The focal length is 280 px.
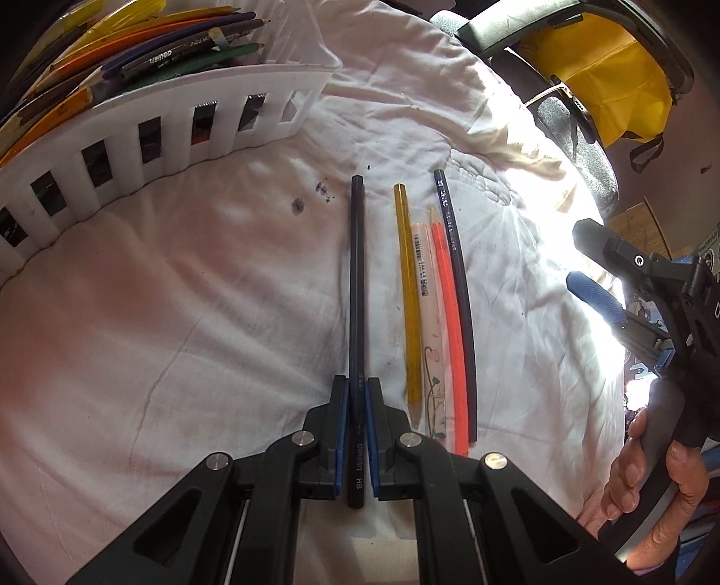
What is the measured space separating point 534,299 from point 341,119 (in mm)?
192

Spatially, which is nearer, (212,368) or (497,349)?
(212,368)

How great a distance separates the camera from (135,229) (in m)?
0.086

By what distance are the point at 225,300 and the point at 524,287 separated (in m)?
0.191

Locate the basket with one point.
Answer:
(148, 113)

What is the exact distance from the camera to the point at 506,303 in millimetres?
166

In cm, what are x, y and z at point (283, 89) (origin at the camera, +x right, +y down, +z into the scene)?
(-3.2, -10.1, 9.3)

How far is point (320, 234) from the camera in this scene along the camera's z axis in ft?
0.430

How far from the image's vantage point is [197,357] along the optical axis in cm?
8.8

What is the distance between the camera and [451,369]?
138mm

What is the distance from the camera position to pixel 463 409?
0.134 meters

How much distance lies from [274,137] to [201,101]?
0.199 ft

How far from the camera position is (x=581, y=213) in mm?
212

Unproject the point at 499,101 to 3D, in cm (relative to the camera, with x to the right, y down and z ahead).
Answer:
(12.6, -18.2, 16.2)

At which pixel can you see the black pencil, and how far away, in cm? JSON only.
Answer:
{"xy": [357, 288], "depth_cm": 12.9}

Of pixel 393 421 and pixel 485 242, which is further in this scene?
pixel 485 242

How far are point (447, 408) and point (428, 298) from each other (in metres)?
0.060

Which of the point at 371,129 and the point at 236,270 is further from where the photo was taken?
the point at 371,129

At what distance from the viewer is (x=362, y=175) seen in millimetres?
156
